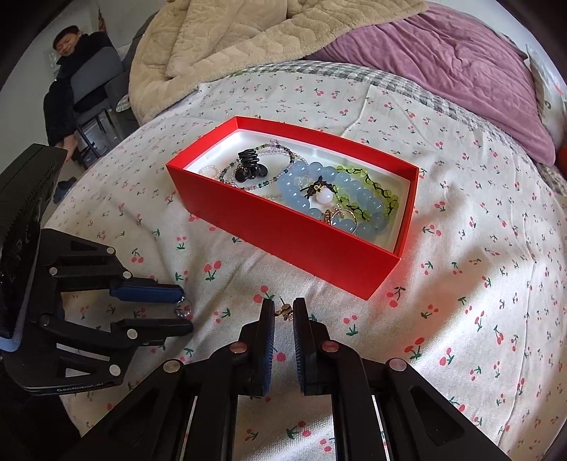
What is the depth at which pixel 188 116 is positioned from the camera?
318 millimetres

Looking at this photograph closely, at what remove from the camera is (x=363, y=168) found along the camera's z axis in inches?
5.96

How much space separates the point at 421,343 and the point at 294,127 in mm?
189

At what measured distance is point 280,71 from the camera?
332mm

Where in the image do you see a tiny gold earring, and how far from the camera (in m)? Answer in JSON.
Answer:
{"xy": [284, 310], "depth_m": 0.143}

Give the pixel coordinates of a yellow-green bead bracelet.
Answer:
(375, 186)

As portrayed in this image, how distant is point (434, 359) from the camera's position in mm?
106

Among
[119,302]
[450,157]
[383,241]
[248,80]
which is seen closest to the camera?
[383,241]

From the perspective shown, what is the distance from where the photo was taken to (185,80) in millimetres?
415

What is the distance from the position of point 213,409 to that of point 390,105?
39.1 cm

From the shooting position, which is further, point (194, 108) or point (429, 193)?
point (194, 108)

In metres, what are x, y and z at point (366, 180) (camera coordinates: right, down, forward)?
(0.061, -0.052, 0.149)

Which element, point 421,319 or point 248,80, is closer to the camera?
point 421,319

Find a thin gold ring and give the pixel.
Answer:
(345, 215)

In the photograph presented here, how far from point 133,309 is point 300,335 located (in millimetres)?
143

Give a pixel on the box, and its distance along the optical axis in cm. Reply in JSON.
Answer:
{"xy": [284, 234], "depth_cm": 13.3}

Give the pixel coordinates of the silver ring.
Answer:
[183, 307]

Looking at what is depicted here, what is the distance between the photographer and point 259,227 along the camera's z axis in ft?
0.468

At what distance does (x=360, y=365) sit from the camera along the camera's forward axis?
0.217 feet

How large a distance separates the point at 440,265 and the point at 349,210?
0.305 ft

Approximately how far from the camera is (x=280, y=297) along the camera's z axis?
0.147 metres

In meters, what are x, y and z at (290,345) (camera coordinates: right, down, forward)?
(0.004, 0.061, 0.130)
